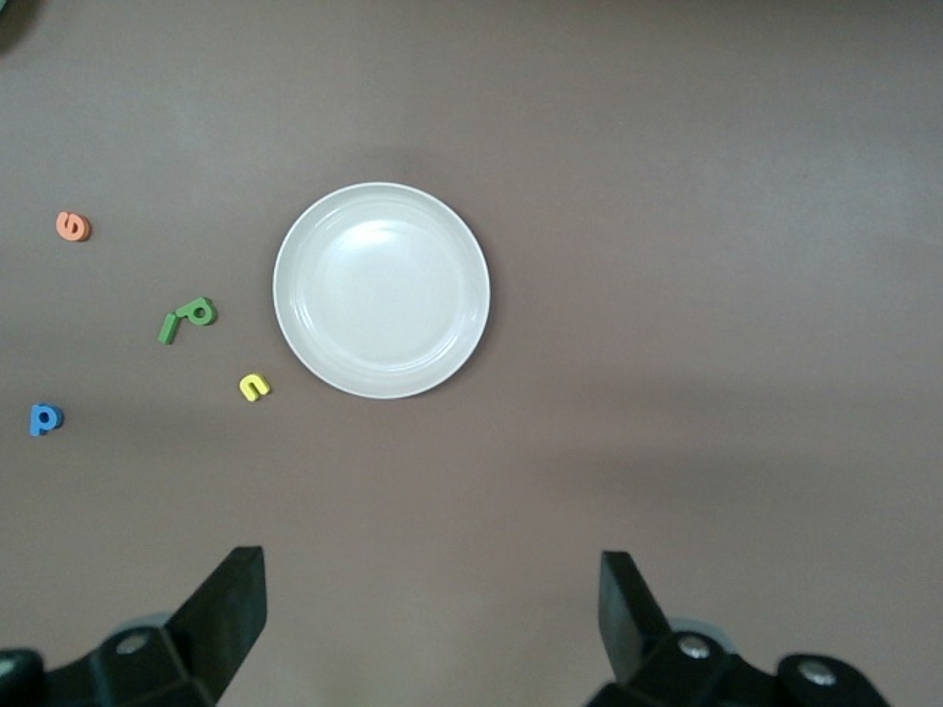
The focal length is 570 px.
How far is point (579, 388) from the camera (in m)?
0.566
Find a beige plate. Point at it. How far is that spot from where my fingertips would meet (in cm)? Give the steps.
Where the fingertips would meet: pixel (437, 563), depth ~ 16.4 cm
Beige plate: pixel (380, 290), depth ~ 54.2 cm
Ahead = object depth - fingertip depth = 54.2 - 16.4 = 37.8 cm
Right of the fingertips ~ -7.9 cm
Down from the fingertips ~ -12.1 cm
Total distance = sqrt(ahead**2 + right**2 + down**2) = sqrt(37.8**2 + (-7.9)**2 + (-12.1)**2) = 40.5 cm
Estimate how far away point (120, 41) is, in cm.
50.5
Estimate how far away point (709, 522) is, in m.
0.591
